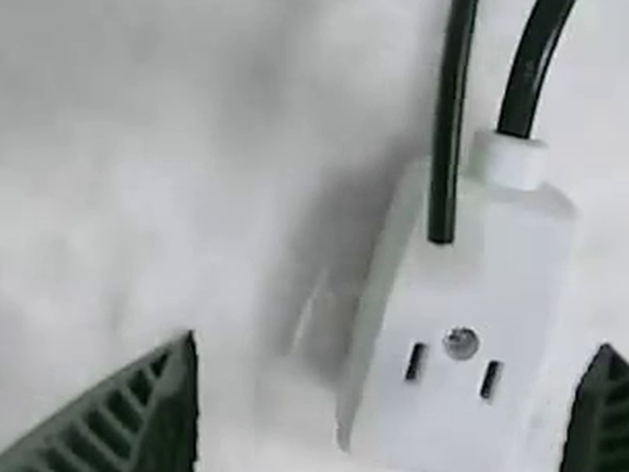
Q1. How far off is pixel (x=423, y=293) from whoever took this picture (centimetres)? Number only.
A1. 14.9

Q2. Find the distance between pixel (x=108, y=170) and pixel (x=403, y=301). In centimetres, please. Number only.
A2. 5.4

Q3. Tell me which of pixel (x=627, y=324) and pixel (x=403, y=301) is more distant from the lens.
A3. pixel (x=627, y=324)

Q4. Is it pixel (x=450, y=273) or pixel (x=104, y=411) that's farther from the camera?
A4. pixel (x=450, y=273)

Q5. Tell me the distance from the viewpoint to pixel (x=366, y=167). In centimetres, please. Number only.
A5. 16.0

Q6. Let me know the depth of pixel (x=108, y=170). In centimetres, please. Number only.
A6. 15.7

